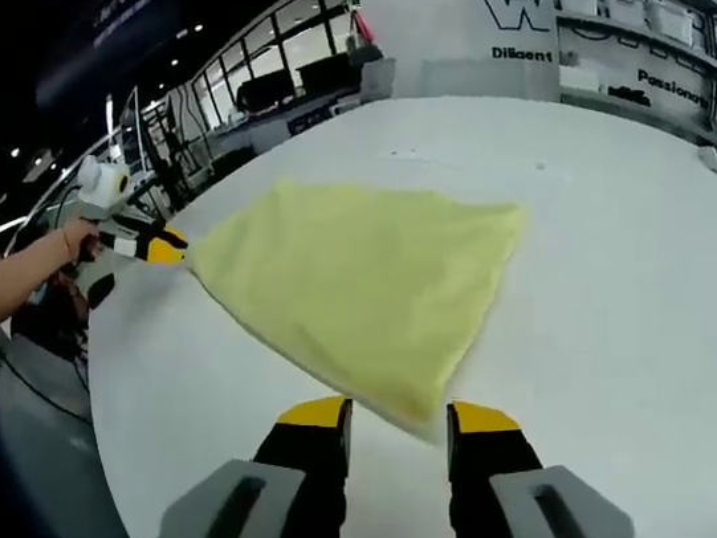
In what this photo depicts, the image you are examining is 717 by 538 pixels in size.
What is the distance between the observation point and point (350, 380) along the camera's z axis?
0.158 m

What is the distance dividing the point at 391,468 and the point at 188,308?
0.260 meters

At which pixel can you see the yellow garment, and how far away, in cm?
(363, 288), 20.7 cm

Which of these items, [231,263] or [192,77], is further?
[192,77]

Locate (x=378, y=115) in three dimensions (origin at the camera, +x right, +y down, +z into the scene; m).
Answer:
(0.047, -0.447, 0.730)

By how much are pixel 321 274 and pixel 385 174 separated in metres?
0.205

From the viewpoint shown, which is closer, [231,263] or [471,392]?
[471,392]

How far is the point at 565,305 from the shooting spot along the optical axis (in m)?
0.149

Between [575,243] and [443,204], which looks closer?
[575,243]

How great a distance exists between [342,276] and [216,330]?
12.7 cm

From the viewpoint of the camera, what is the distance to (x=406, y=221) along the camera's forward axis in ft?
0.840

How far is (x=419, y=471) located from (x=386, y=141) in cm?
51.9

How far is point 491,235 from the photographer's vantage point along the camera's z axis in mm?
209

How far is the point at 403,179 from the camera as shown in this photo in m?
0.344

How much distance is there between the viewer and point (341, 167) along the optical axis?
1.435ft

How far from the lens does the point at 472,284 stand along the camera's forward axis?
180 millimetres

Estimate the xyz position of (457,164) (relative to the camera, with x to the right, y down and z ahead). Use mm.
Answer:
(132, -142, 343)

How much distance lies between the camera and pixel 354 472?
0.381 feet
